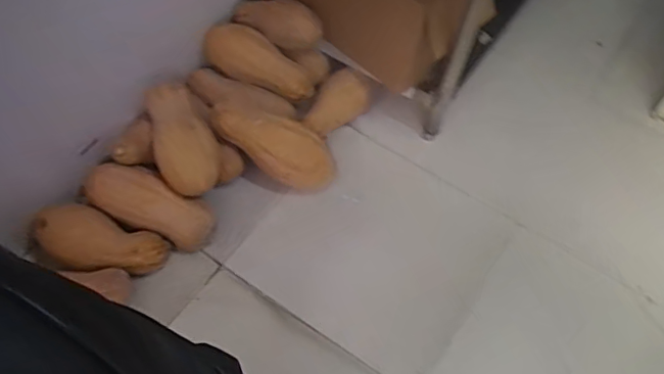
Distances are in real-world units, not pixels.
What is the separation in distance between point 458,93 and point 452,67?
27.6 cm

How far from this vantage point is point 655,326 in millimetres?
1480

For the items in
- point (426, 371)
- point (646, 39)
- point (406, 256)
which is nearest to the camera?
point (426, 371)

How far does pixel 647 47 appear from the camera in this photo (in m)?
2.050

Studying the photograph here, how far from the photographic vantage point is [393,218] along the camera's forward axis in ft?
5.272

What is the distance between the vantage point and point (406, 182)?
165.2cm

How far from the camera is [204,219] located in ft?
4.912

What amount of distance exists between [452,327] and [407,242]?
0.819 ft

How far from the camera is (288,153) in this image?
5.123 ft

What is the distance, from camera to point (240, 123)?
1500 millimetres

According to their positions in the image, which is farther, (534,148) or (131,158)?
(534,148)

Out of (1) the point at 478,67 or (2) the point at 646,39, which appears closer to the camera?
(1) the point at 478,67

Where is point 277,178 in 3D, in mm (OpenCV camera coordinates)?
(-151, -24, 1602)

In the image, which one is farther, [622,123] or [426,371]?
[622,123]

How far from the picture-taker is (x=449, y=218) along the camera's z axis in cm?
162.7

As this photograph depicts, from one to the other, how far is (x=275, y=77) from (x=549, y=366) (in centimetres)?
107.5

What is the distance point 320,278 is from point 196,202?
37.6 centimetres

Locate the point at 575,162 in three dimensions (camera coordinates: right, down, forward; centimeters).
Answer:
(70.0, -6.9, 167.2)

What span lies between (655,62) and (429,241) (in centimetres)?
110.5

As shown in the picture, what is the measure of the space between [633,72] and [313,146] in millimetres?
1245

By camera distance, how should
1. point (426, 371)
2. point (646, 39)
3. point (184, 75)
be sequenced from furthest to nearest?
1. point (646, 39)
2. point (184, 75)
3. point (426, 371)

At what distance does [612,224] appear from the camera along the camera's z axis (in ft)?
5.230

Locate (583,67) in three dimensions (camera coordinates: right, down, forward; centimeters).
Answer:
(82.0, -38.8, 189.5)
